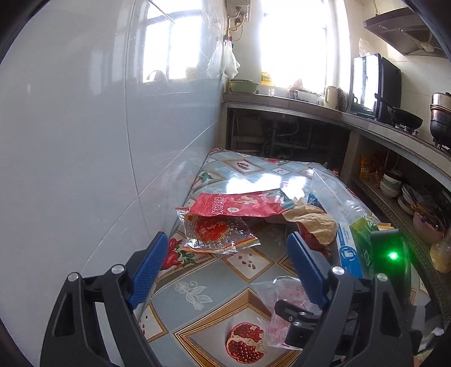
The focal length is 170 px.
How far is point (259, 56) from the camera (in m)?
1.344
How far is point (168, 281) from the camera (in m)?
0.236
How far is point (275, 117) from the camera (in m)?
1.241
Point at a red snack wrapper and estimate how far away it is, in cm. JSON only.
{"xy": [262, 204], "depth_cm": 37.8}
